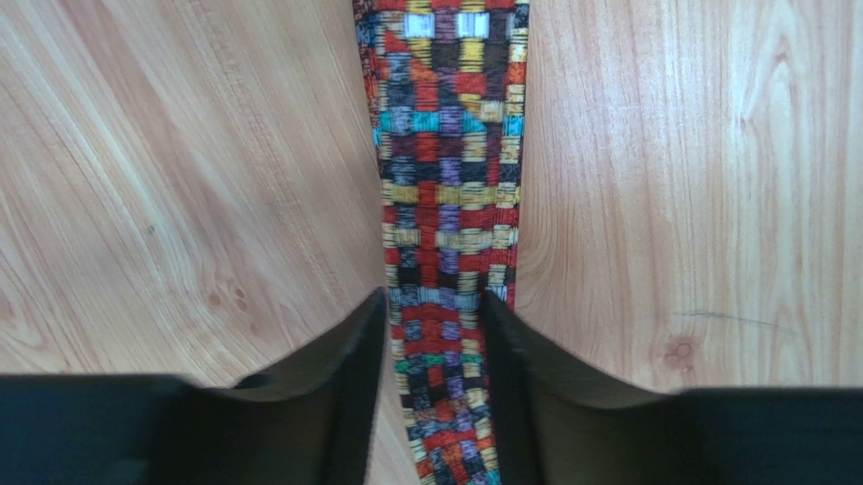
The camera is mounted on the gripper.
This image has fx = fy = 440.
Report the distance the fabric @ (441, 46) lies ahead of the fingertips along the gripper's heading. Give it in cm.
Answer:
About 2.8 centimeters
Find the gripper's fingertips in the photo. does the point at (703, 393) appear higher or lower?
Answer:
Lower
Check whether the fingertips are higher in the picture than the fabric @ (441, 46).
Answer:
No
